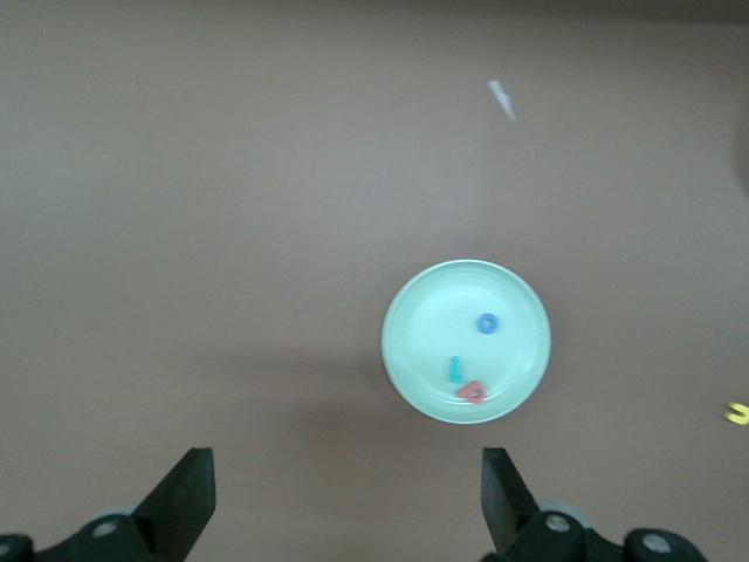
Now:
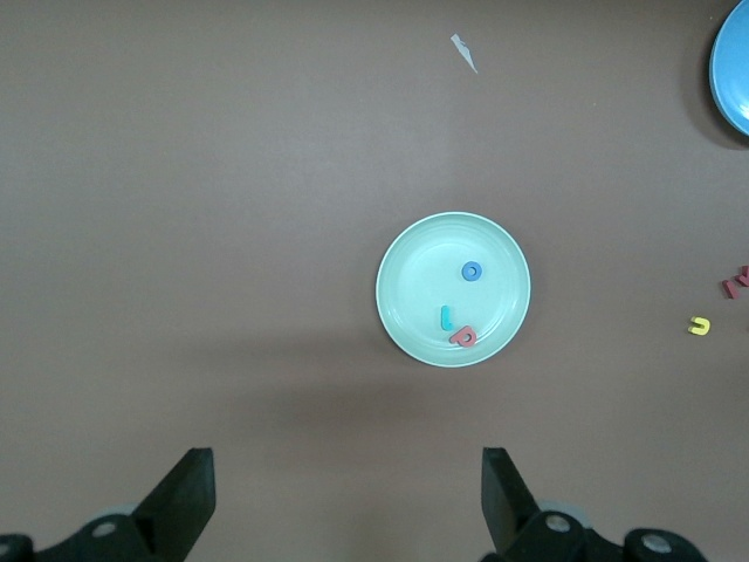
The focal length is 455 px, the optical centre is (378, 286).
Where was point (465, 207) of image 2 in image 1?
[487, 256]
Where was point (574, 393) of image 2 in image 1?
[587, 469]
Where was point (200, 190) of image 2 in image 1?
[220, 210]
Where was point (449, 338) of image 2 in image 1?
[457, 392]
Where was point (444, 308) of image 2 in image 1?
[454, 359]
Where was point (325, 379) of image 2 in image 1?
[322, 418]
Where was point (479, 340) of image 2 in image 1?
[488, 397]
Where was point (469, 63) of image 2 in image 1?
[507, 110]
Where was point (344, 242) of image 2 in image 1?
[358, 279]
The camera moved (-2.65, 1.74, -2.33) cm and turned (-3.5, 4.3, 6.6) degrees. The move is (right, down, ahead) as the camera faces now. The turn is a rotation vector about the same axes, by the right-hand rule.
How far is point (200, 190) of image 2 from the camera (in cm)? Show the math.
Same point in image 1: (220, 210)
Lens distortion: small
Corrected for the turn = (220, 210) rotated by (3.5, -4.3, -6.6) degrees = (169, 200)
Disparity in x = 169 - 200 = -31 px
Pixels from centre = 169 - 378 = -209 px
Depth = (focal length * move right - pixels from centre * move ahead) / disparity = (455 * (-2.65) - (-209) * (-2.33)) / (-31) = (-1205.75 - 486.97) / (-31) = -1692.72 / (-31) = 54.6 cm
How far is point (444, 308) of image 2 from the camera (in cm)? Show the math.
Same point in image 1: (454, 359)
Lens distortion: small
Corrected for the turn = (454, 359) rotated by (3.5, -4.3, -6.6) degrees = (425, 323)
Disparity in x = 425 - 444 = -19 px
Pixels from centre = 425 - 378 = 47 px
Depth = (focal length * move right - pixels from centre * move ahead) / disparity = (455 * (-2.65) - 47 * (-2.33)) / (-19) = (-1205.75 - (-109.51)) / (-19) = -1096.24 / (-19) = 57.7 cm
